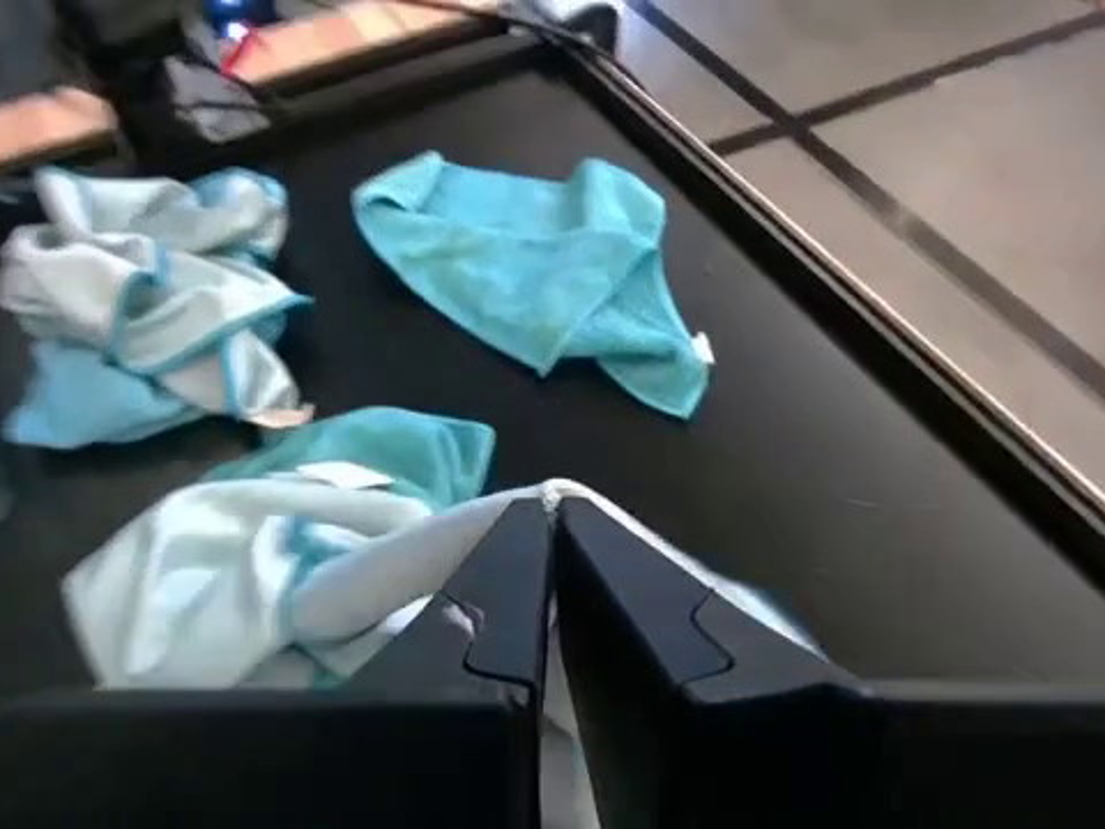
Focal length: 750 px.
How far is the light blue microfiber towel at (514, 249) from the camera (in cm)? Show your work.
Physical size ≈ 23.9 cm
Endpoints: (352, 199), (671, 299)
Size in the image = √((671 - 352)² + (299 - 199)²) = 334 px
Depth = focal length · physical size / size in the image = 750 · 23.9 / 334 = 53.7 cm
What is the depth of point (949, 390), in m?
0.46
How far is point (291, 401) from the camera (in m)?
0.47
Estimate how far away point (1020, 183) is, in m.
1.85
